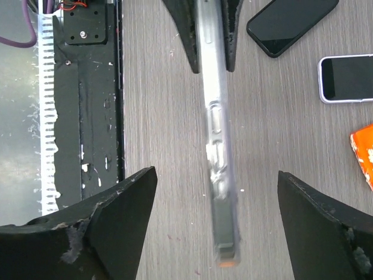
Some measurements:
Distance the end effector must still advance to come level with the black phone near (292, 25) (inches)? 13.4 in or so.
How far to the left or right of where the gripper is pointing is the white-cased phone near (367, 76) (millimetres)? 239 mm to the right to line up with the white-cased phone near (367, 76).
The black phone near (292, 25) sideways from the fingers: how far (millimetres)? From here, 119 mm to the right.
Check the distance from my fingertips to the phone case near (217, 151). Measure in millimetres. The phone case near (217, 151) is 42 mm away.
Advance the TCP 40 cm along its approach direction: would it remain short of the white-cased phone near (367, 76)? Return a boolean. false
